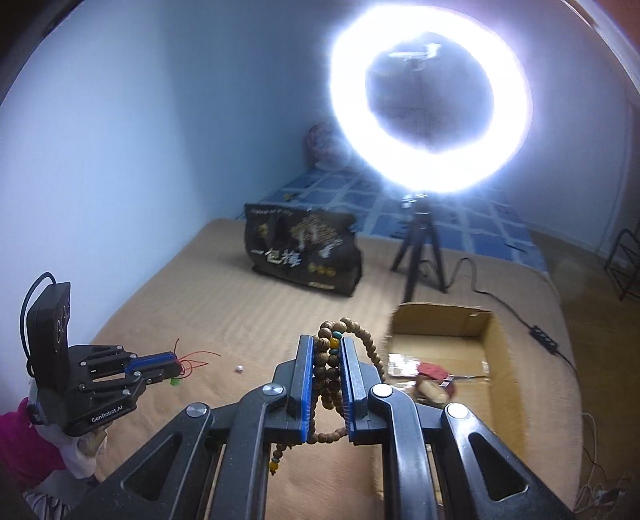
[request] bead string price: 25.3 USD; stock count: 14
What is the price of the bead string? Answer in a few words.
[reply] 25.3 USD
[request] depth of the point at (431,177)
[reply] ~11.6 in
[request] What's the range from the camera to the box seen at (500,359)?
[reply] ~10.5 in
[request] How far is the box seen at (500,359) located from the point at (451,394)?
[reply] ~4.0 in
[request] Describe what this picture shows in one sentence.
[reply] A gripper holds a string of beads above a brown-covered surface with an open cardboard box, a printed bag and a lit ring light on a tripod, while a second gripper is visible at the left.
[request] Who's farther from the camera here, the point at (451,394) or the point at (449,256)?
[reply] The point at (449,256)
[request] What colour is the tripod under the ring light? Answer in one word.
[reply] Black
